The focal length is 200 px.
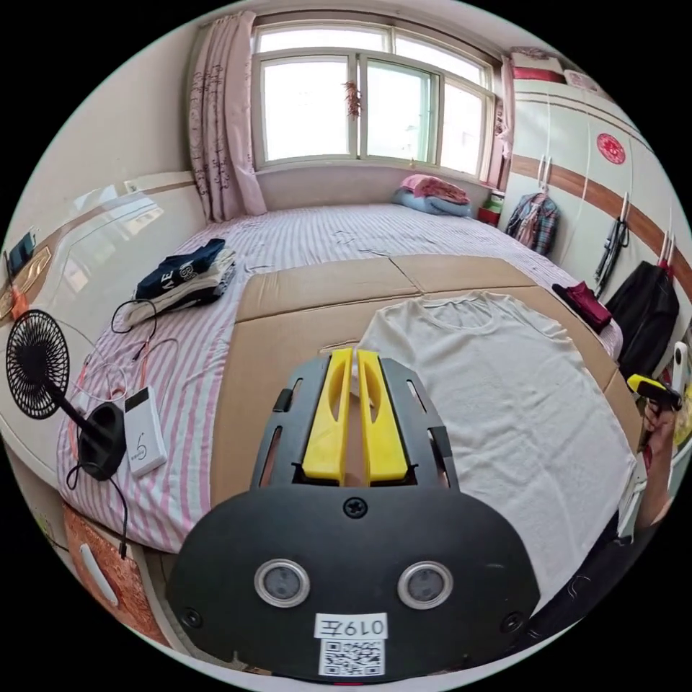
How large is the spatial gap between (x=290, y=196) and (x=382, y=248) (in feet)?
5.99

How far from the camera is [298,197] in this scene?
202.5cm

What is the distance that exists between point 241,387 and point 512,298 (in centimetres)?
100.2

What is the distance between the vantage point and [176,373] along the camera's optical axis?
17.80 inches

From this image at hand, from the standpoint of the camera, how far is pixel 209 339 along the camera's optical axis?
0.55m

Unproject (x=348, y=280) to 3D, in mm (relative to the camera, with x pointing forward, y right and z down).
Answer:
(734, -1, -262)

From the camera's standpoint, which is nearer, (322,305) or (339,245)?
(322,305)

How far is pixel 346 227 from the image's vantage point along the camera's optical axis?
1.36 metres

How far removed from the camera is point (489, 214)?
2345mm

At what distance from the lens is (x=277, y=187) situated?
73.39 inches

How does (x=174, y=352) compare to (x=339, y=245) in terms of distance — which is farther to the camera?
(x=339, y=245)

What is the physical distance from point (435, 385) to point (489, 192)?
3.86 m

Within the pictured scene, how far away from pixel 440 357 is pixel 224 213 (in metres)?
2.60

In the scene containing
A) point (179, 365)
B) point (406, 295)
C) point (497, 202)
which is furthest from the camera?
point (497, 202)

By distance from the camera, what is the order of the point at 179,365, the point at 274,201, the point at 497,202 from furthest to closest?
the point at 497,202, the point at 274,201, the point at 179,365

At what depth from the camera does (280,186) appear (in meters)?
1.87

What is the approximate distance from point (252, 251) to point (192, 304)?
0.57m

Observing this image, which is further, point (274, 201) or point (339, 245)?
point (274, 201)

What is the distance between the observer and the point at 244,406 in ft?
1.29

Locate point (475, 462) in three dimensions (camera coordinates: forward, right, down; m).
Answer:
(0.294, 0.231, 0.205)

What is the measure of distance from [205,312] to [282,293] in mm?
316

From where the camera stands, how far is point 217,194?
152.4 cm

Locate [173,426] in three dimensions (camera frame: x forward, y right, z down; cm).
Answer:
(35.0, -41.5, 18.1)
